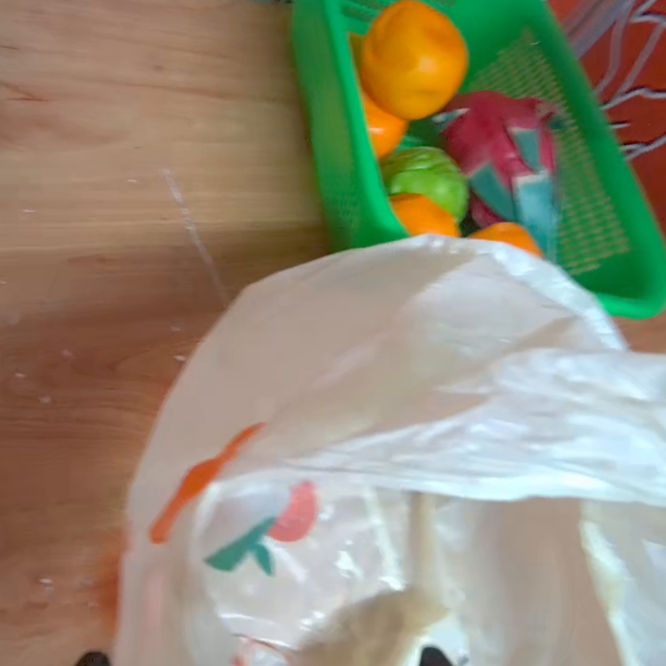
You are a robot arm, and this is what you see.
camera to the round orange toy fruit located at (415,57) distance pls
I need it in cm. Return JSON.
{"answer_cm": 37.2}
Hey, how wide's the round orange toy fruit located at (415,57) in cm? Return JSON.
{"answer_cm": 7.6}
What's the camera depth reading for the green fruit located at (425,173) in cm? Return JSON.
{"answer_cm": 37.8}
